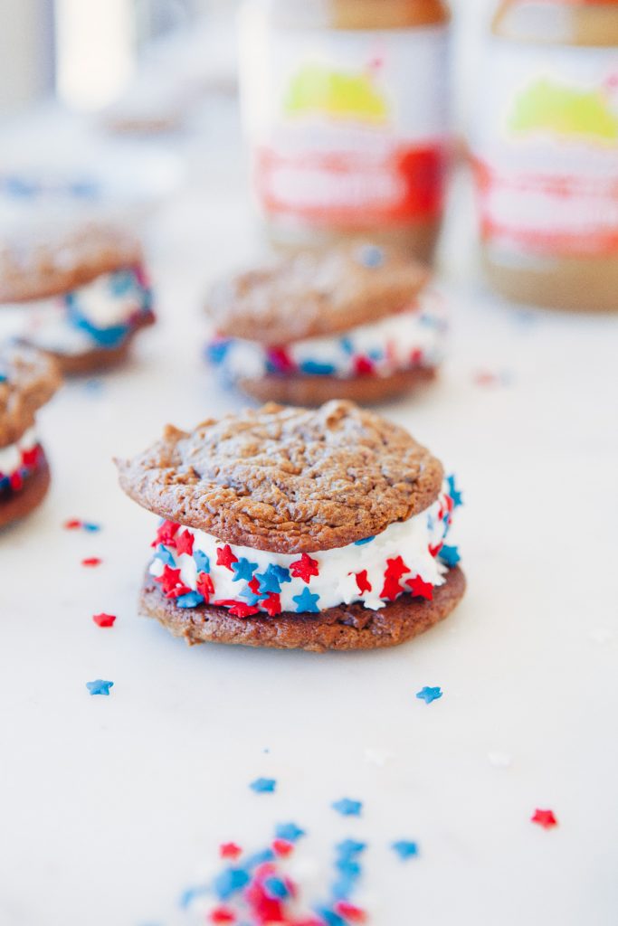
range to the bottom chocolate cookie near <307, 625> - 37.0 cm
the top chocolate cookie near <286, 477> overall length - 6.9 cm
the ice cream sandwich cookie near <296, 532> camera range - 36.3 cm
the ice cream sandwich cookie near <296, 532> long side - 7.2 cm
physical length of the bottom chocolate cookie near <307, 625> - 6.4 cm
